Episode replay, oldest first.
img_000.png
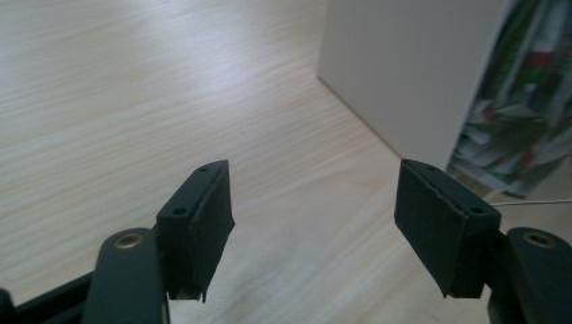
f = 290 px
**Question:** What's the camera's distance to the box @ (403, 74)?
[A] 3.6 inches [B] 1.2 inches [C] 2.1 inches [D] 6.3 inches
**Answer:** D

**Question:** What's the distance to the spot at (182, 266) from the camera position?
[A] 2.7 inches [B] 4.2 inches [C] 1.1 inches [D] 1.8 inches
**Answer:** A

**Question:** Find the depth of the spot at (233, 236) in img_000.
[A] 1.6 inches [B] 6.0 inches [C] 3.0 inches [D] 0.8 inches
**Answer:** B

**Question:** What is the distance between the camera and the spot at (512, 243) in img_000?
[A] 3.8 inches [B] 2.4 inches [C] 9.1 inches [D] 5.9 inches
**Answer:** B

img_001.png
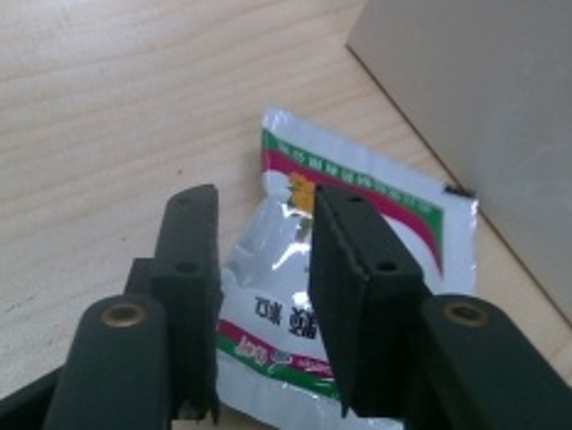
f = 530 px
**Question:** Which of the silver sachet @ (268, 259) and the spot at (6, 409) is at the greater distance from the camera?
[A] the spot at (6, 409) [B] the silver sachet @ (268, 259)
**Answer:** B

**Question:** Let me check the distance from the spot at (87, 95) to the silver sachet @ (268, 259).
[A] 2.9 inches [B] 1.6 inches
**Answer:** A

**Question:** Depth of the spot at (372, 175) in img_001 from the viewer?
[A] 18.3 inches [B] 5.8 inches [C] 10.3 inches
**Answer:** B

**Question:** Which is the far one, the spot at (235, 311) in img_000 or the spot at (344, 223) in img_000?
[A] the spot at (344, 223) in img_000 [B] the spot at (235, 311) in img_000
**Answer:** A

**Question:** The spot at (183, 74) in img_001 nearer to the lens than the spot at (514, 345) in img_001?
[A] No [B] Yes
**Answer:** A

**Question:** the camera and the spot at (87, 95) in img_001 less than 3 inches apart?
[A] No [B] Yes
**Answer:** A

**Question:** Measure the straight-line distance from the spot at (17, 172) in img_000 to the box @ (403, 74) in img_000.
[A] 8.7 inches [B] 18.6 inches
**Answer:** A

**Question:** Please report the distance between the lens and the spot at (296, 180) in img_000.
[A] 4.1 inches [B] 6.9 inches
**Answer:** B

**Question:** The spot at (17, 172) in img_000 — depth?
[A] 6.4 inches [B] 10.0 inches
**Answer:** A

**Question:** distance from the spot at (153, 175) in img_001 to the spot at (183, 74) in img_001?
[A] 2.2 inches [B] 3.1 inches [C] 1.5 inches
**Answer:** C

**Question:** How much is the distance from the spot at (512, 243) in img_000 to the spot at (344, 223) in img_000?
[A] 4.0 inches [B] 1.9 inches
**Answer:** A

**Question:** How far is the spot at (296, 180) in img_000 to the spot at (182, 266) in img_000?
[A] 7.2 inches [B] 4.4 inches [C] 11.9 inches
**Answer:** B

